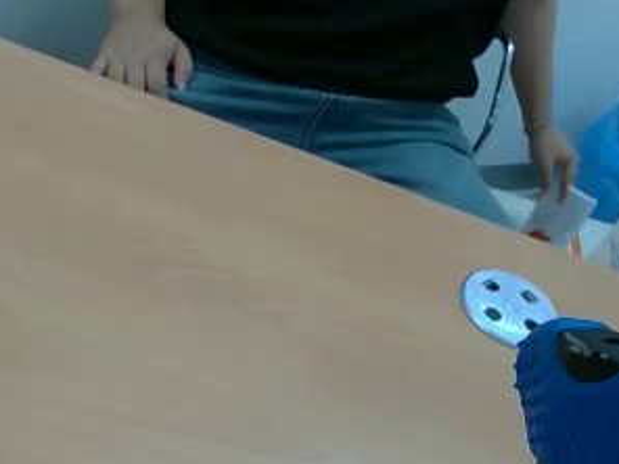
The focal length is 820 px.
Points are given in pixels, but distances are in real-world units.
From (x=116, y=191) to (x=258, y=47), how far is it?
0.415 meters

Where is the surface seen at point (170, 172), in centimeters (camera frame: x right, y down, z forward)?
(-10.0, -4.2, 59.7)

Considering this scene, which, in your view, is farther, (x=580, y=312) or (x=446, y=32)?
(x=446, y=32)

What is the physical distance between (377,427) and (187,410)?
0.112 m

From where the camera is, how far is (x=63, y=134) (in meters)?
0.597

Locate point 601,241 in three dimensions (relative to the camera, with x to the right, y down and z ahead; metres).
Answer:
(0.535, 0.019, 1.508)

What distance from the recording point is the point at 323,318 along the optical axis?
52.9 centimetres

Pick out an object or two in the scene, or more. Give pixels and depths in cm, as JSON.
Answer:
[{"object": "small round white disc", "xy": [507, 304], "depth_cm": 58.4}]

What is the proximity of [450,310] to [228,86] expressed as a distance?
46.6 centimetres

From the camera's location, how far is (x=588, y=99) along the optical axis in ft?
6.538

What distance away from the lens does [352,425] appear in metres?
0.470

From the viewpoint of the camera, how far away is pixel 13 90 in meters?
0.619

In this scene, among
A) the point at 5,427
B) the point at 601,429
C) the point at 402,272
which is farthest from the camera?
the point at 402,272

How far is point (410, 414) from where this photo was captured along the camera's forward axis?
48.8 cm

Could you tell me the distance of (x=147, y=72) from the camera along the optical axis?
0.826 m

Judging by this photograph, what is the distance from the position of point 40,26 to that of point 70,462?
888 mm

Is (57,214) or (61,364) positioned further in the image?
(57,214)

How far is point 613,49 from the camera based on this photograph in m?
1.908
